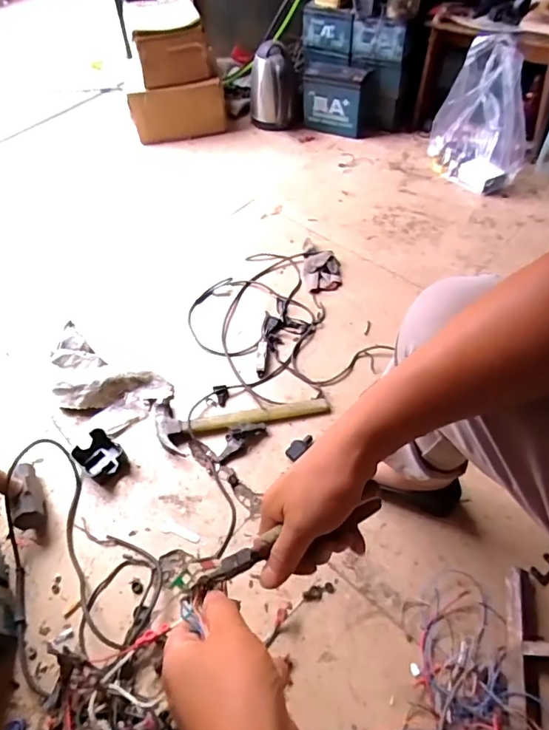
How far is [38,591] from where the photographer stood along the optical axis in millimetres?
762

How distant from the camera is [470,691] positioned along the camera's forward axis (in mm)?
646

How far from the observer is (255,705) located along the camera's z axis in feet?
0.817

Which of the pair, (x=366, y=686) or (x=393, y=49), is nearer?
(x=366, y=686)

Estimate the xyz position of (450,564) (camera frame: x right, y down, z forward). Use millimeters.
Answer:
(273, 308, 761)

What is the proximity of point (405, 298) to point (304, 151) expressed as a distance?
718mm

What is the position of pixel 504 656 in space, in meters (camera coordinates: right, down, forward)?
(0.314, 0.398, 0.674)

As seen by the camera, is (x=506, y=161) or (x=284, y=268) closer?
(x=284, y=268)

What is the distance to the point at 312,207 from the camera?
4.229 feet

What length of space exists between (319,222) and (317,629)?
37.20 inches

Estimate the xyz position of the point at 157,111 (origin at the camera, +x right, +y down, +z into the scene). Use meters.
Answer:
(-0.356, -0.770, 1.456)

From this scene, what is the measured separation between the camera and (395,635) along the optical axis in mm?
700

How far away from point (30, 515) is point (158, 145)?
3.867ft

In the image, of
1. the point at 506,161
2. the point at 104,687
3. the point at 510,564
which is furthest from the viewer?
the point at 506,161

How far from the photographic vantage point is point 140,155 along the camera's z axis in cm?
151.2

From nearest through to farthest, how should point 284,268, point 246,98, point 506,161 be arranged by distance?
1. point 284,268
2. point 506,161
3. point 246,98

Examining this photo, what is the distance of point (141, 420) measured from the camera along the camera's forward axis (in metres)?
0.935

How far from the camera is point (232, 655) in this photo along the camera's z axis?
0.273 m

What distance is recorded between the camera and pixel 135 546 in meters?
0.790

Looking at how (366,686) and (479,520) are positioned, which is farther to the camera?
(479,520)

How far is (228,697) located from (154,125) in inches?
61.94

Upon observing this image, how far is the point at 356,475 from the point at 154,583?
0.549 metres

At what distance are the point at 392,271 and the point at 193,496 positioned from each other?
0.686 meters
